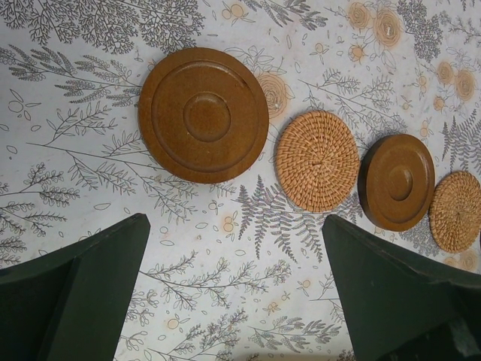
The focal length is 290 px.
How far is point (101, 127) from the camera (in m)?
0.22
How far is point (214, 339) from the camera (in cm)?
26.0
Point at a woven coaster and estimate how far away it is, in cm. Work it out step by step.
Position in the image: (316, 158)
Endpoints: (303, 114), (331, 208)
Apparent span = √((331 - 303)² + (208 - 114)²) = 98 px
Physical span ≈ 9.8 cm
Distance from the camera = focal length × physical span / apparent span = 290 × 9.8 / 98 = 29.0 cm
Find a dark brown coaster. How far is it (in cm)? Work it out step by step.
Position in the image: (204, 113)
Endpoints: (203, 48), (203, 182)
Apparent span = 182 - 48 = 134 px
Physical span ≈ 10.6 cm
Distance from the camera = focal length × physical span / apparent span = 290 × 10.6 / 134 = 22.9 cm
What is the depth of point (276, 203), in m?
0.28
